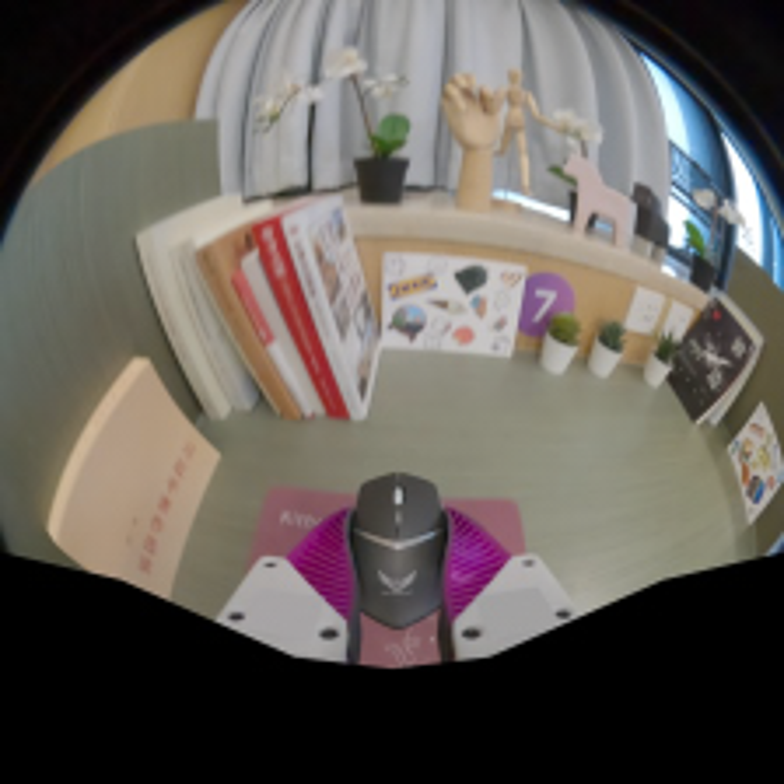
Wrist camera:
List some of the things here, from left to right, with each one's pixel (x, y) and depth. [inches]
- white book: [159, 246], 8.3 in
- white book: [215, 337], 12.0 in
- red book: [274, 253], 9.3 in
- white book: [285, 351], 12.3 in
- white book: [320, 239], 10.7 in
- sticker sheet: [428, 302], 17.4 in
- small potted plant: [561, 334], 16.4 in
- pink horse figurine: [593, 194], 14.2 in
- small potted plant: [607, 348], 16.6 in

